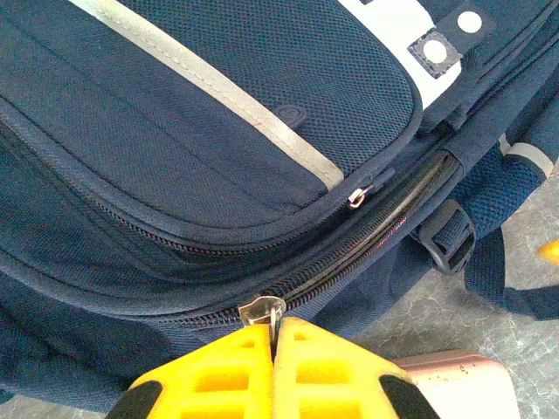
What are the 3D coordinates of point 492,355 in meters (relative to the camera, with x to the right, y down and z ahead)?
(0.156, 0.105, 0.245)

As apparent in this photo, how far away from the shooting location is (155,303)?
104 mm

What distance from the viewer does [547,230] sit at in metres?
0.271

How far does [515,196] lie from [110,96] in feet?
0.691

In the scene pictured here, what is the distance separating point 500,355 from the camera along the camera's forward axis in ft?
0.806

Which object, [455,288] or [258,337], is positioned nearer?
[258,337]

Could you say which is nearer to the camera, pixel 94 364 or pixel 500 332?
pixel 94 364

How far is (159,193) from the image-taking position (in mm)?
101

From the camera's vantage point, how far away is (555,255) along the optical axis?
0.266 m

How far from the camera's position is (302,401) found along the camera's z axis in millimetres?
58

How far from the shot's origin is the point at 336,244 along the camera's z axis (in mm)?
121

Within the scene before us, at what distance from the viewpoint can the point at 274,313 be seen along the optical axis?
94mm

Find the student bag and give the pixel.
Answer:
[218,132]

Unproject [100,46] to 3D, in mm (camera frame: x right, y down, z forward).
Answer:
(-61, -57, 118)

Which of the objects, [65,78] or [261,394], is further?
[65,78]

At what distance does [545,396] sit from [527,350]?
0.106 feet

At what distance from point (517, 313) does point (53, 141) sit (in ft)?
1.000

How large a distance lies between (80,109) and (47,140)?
0.051ft
